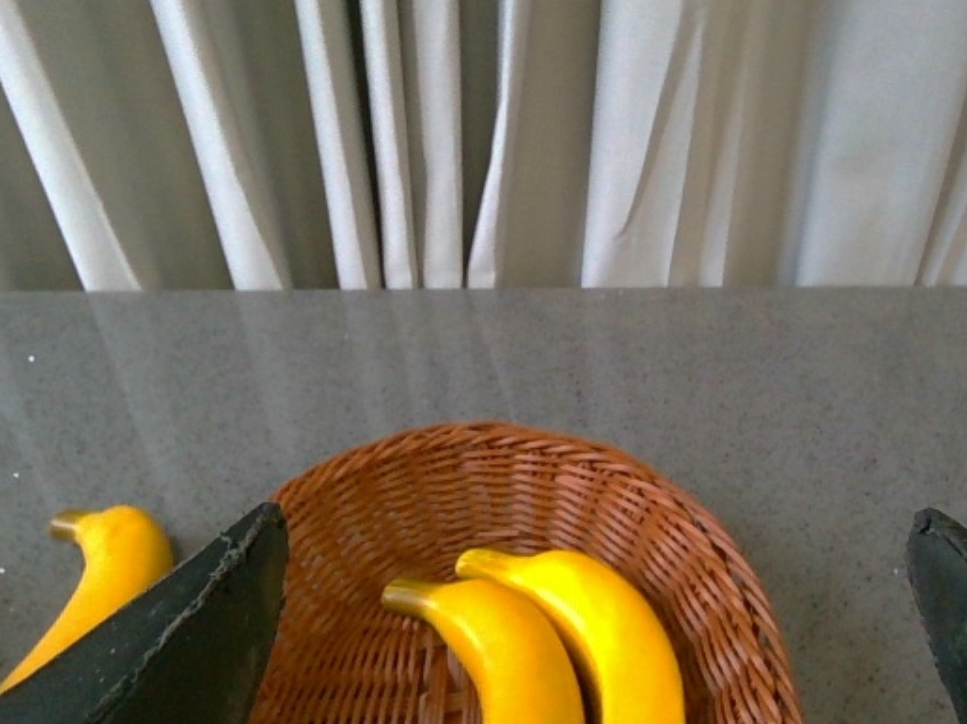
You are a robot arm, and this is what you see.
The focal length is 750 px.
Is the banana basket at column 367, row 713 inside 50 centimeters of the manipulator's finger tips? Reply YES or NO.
YES
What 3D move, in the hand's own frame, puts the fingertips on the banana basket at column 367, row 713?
8.0 centimeters left / 21.9 centimeters down / 12.3 centimeters forward
